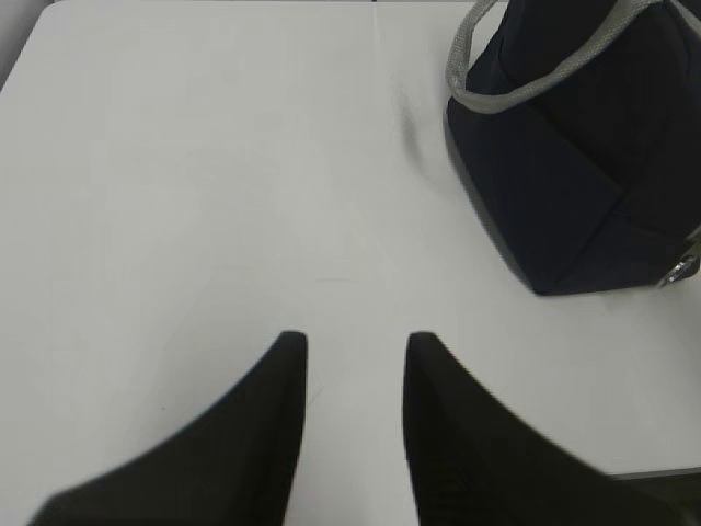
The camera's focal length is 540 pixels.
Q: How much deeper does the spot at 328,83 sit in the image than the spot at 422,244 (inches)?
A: It's 5.1 inches deeper.
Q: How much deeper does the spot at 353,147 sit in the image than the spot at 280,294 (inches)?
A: It's 4.1 inches deeper.
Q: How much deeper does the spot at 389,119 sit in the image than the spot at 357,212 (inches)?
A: It's 3.0 inches deeper.
